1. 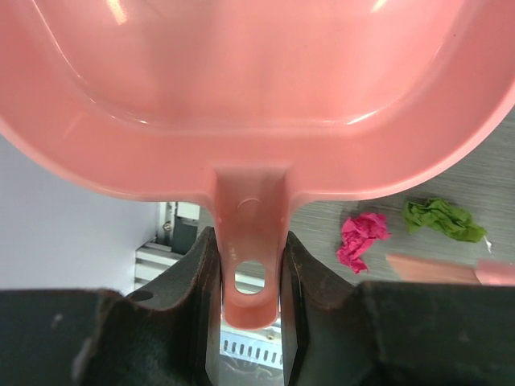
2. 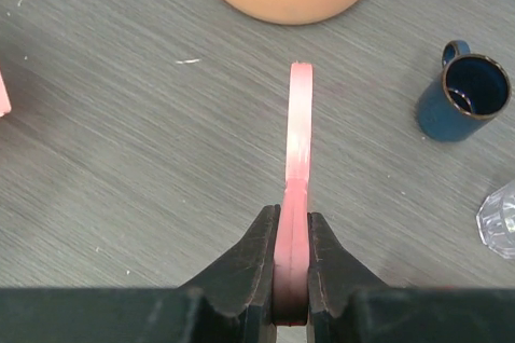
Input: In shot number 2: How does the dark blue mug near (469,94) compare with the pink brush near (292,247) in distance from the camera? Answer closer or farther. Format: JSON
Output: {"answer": "farther"}
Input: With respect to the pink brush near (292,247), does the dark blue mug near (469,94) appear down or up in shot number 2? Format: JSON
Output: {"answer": "up"}
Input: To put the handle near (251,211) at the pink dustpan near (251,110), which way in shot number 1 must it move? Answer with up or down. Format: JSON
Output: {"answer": "up"}
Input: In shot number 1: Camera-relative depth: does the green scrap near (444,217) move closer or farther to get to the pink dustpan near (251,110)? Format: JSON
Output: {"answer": "closer"}
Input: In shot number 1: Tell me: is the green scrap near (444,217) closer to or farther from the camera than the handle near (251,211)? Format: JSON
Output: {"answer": "farther"}
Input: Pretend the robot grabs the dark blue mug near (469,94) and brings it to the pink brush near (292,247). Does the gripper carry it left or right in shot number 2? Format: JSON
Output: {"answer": "left"}
